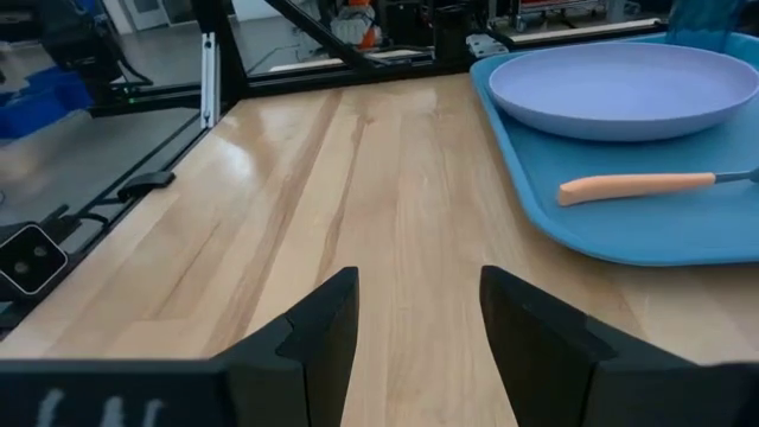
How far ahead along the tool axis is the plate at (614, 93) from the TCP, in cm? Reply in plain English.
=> 36.4 centimeters along the approach axis.
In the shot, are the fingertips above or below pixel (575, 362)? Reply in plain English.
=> In the shot, the fingertips are above pixel (575, 362).
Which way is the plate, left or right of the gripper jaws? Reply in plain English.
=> Right for the plate.
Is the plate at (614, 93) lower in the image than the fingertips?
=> No.
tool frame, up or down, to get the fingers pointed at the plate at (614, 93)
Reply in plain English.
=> Move up.
